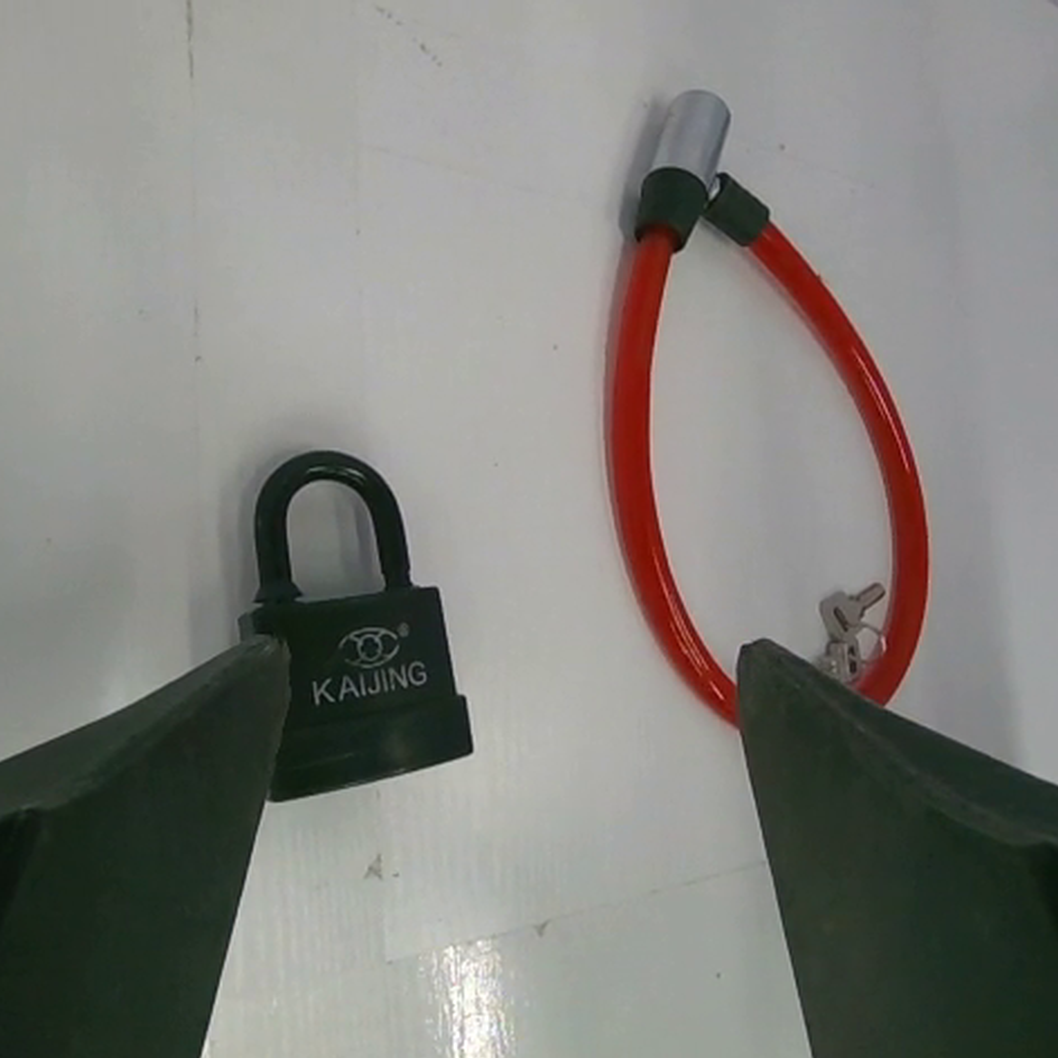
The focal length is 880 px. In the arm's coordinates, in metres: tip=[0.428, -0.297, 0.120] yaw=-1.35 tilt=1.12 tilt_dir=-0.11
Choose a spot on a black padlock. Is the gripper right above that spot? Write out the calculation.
Black padlock: at (377, 707)
Spot straight below the gripper: (326, 663)
Offset right in the image ~ 0.013 m
Offset up in the image ~ -0.011 m
Image right, in the arm's axes = (cos(yaw), sin(yaw)) = (cos(-1.35), sin(-1.35)) = (0.219, -0.976)
Image up, in the arm's axes = (-sin(yaw), cos(yaw)) = (0.976, 0.219)
Move = offset right * image right + offset up * image up = 0.013 * (0.219, -0.976) + (-0.011) * (0.976, 0.219) = (-0.008, -0.015) m
New position = tip + move = (0.428, -0.297) + (-0.008, -0.015) = (0.420, -0.312) m
Length of the move = sqrt((-0.008)**2 + (-0.015)**2) = 0.017 m
Lined up (within 0.02 m)? 0.017 < 0.02, so yes
